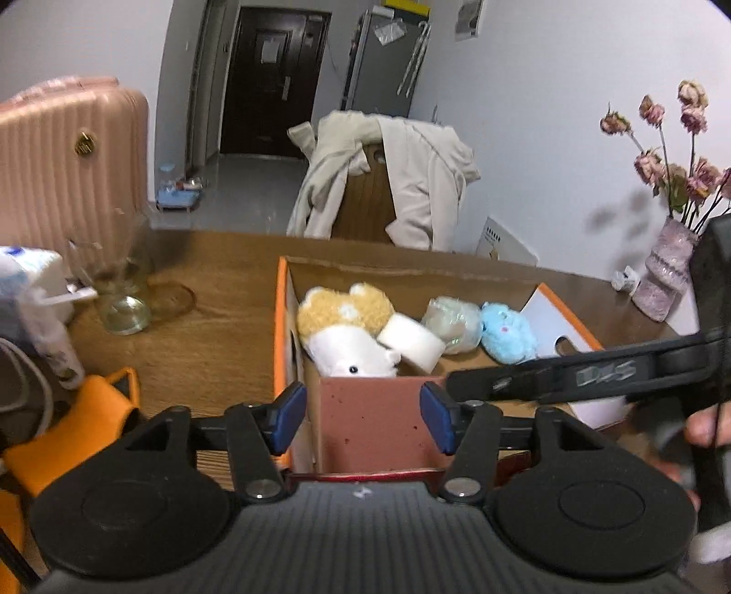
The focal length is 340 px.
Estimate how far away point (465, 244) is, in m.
1.71
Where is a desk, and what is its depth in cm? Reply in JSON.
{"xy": [206, 320], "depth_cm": 33.4}
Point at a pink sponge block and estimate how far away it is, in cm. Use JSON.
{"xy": [370, 421], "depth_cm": 21.1}
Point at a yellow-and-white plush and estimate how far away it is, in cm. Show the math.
Pixel: (347, 329)
Opposite edges: (300, 337), (381, 329)
Span in pixels = sqrt((381 - 300)^2 + (337 - 329)^2) = 81 px
Physical span ≈ 7.2 cm
Depth = focal length * physical span / span in pixels = 340 * 7.2 / 81 = 30.2 cm
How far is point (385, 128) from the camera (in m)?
0.94
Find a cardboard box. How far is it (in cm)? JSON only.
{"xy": [284, 320], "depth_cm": 25.7}
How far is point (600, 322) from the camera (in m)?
0.52
